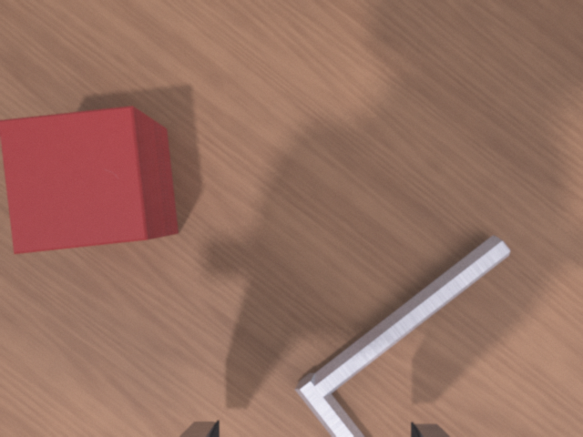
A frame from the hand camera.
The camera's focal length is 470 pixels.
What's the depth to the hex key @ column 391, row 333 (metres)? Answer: 0.161 metres
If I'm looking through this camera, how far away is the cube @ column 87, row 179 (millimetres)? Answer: 130 millimetres
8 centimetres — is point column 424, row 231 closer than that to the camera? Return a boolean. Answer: false
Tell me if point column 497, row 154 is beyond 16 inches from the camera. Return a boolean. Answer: false
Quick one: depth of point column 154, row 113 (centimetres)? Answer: 16.8 centimetres
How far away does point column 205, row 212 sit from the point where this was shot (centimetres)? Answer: 16.8 centimetres
